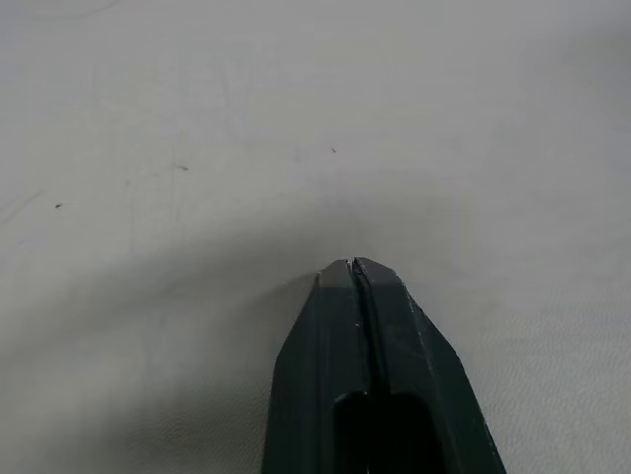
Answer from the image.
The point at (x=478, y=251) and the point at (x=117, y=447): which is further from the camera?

The point at (x=478, y=251)

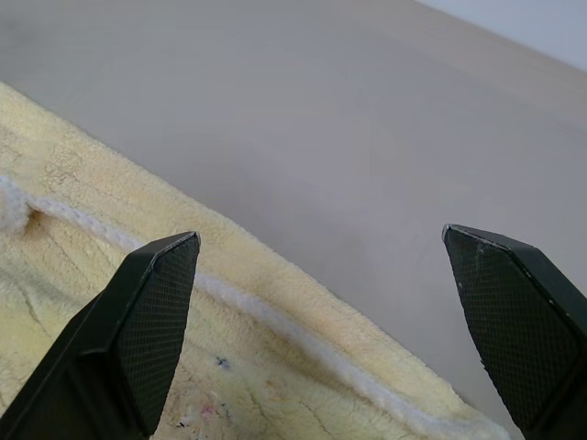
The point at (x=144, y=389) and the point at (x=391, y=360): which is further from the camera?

The point at (x=391, y=360)

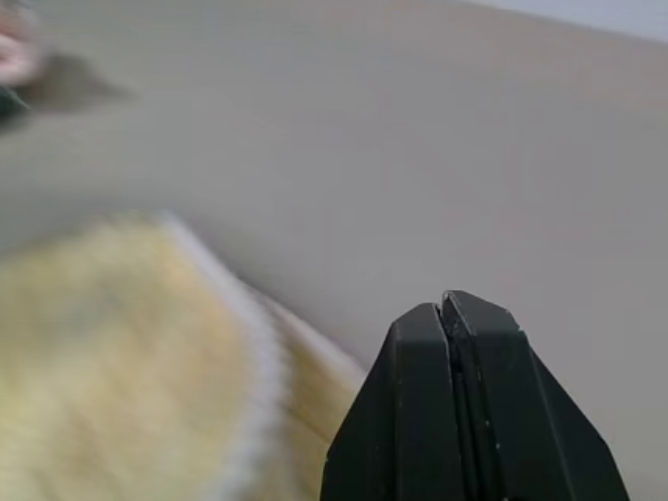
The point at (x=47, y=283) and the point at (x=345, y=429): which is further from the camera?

The point at (x=47, y=283)

